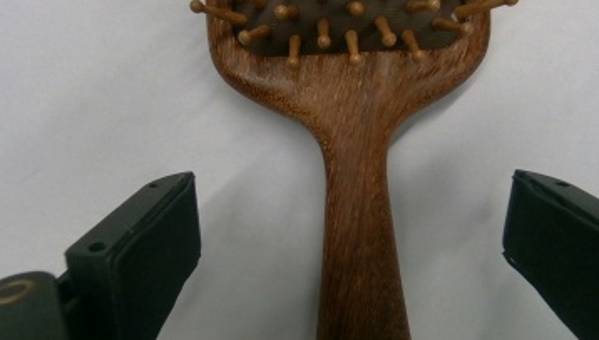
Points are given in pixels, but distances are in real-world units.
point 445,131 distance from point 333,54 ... 0.043 m
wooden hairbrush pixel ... 357,218
